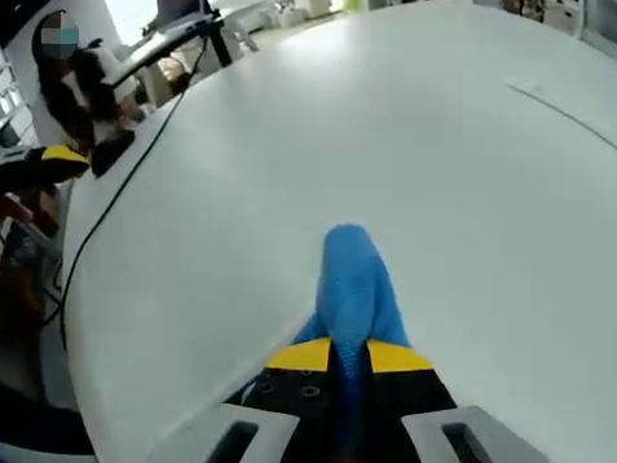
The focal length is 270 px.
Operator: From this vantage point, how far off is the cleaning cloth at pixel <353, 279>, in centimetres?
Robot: 12.1 centimetres
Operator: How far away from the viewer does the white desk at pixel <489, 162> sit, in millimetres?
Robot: 176 millimetres
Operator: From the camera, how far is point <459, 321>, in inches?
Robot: 4.9 inches
